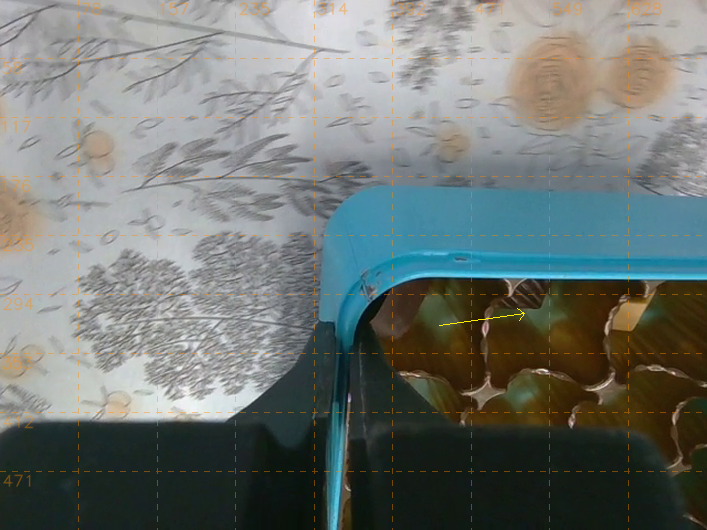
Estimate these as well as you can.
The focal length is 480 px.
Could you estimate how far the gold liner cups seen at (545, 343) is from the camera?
roughly 17.4 centimeters
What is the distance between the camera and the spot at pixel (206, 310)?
roughly 21.1 centimeters
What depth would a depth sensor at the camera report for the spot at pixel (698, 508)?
roughly 16.9 centimeters
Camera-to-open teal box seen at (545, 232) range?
roughly 13.7 centimeters
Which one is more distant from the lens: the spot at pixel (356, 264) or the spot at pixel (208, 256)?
the spot at pixel (208, 256)
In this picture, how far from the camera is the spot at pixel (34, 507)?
roughly 3.0 centimeters
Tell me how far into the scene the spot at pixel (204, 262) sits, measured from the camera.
roughly 20.4 centimeters
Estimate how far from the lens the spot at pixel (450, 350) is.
roughly 17.0 centimeters
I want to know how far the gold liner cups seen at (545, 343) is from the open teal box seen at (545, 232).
roughly 5.5 centimeters
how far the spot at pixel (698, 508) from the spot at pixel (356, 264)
roughly 16.0 centimeters
